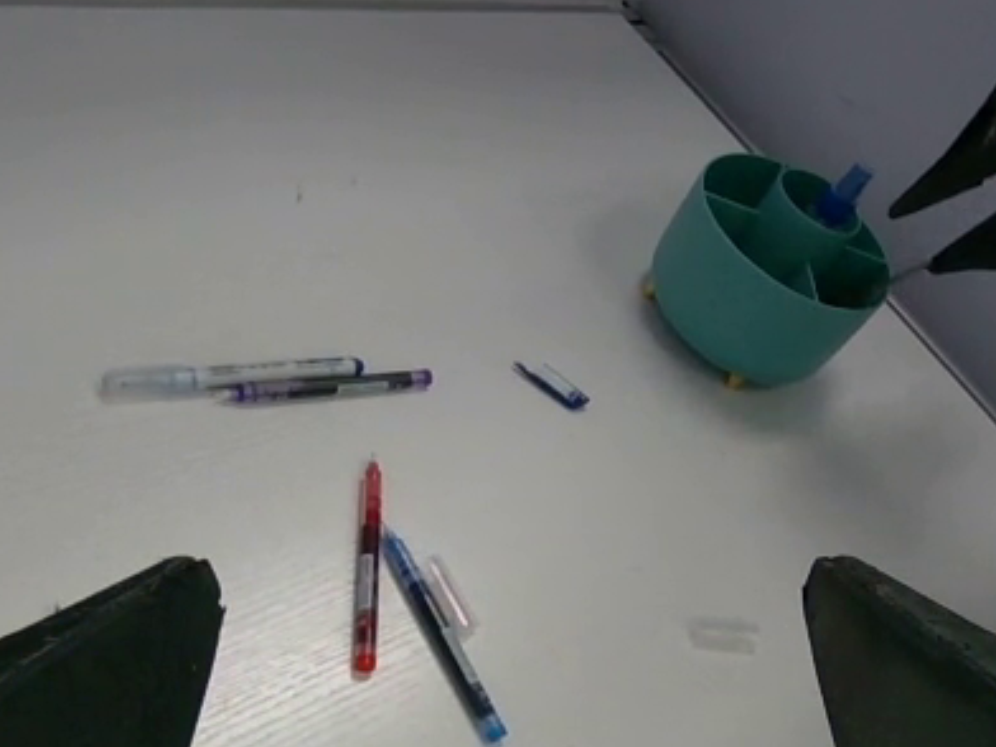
Input: If the white eraser were shoved to the right across the picture, would it head toward the middle or the edge?
Output: the edge
Input: If this photo were mirrored top-to-bottom, would the red pen near (367, 567) appear on the right or left of the white eraser?
Output: left
Input: Turn the image upside down: which of the white eraser or the dark purple pen near (339, 384) would now appear higher?
Output: the white eraser
Input: Suppose the gripper grabbed at its current spot and missed the blue pen near (443, 644); from the camera's view, was the blue pen near (443, 644) to the left or right of the miss?
Output: left
